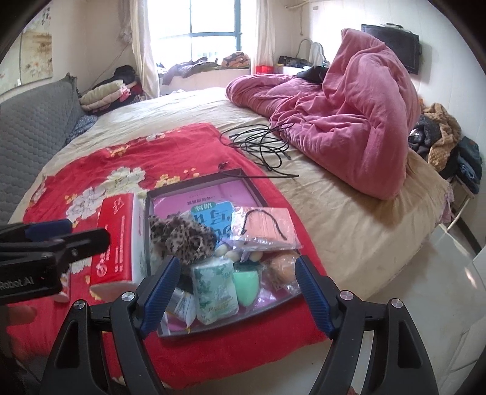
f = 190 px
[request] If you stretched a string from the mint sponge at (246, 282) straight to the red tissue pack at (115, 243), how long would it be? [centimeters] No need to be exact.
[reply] 19 centimeters
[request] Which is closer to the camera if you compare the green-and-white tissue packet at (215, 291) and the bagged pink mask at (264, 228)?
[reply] the green-and-white tissue packet
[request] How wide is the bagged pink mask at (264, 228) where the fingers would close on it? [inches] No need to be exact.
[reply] 4 inches
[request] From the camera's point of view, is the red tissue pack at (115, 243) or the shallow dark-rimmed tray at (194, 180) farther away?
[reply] the shallow dark-rimmed tray
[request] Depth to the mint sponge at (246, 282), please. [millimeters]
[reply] 227 millimeters
